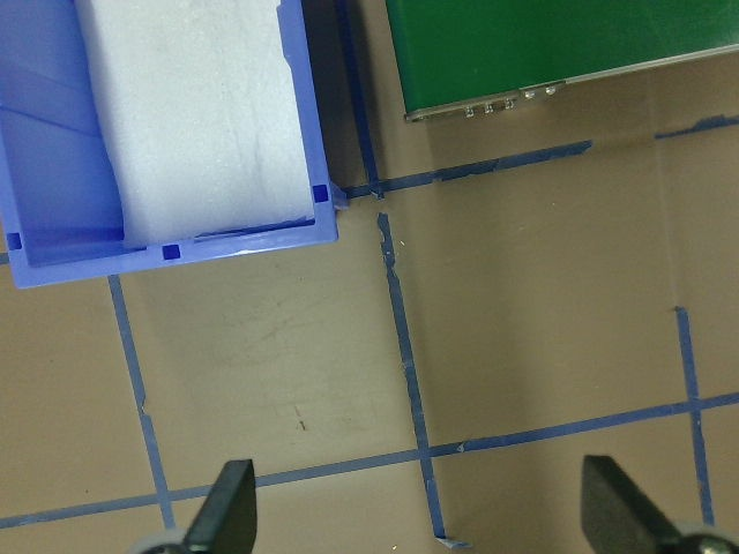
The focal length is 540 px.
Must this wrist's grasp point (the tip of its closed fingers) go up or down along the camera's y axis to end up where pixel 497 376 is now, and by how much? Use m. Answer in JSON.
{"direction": "down", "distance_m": 0.028}

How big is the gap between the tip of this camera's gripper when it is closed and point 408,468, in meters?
0.34

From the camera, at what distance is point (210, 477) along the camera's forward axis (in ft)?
1.59

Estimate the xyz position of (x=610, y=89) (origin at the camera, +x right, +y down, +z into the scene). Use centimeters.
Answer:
(19.6, -15.7, 44.2)

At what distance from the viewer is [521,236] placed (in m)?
0.46

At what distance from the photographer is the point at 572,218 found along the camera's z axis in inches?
17.87

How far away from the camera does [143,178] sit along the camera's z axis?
42.4 cm

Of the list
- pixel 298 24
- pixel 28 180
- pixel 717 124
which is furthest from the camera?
pixel 717 124

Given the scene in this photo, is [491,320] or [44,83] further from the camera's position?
[491,320]

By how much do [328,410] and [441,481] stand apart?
12.1 cm

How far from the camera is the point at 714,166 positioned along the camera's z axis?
44.7 centimetres

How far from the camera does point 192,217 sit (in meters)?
0.43

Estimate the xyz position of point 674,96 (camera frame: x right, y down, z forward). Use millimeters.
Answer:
(250, -151, 441)

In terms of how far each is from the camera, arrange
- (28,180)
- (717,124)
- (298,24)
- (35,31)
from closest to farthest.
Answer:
1. (298,24)
2. (28,180)
3. (35,31)
4. (717,124)

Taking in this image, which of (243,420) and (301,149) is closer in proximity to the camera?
(301,149)

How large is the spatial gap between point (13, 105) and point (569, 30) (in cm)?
36.7

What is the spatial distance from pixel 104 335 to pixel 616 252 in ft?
1.48

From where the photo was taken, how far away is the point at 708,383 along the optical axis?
1.533ft

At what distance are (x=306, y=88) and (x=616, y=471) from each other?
0.856 ft

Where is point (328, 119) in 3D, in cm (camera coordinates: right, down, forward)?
(-3.7, -13.4, 44.8)

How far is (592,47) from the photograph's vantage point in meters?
0.37

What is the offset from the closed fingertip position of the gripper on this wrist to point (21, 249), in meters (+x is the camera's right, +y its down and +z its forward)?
(-0.225, -0.075, 0.163)

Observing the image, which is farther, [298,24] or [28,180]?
[28,180]

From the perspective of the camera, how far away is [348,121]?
1.469ft

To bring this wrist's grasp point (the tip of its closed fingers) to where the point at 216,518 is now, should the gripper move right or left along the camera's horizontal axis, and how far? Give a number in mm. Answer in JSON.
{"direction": "left", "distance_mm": 46}

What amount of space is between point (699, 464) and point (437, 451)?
0.767ft

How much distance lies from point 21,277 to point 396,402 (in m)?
0.30
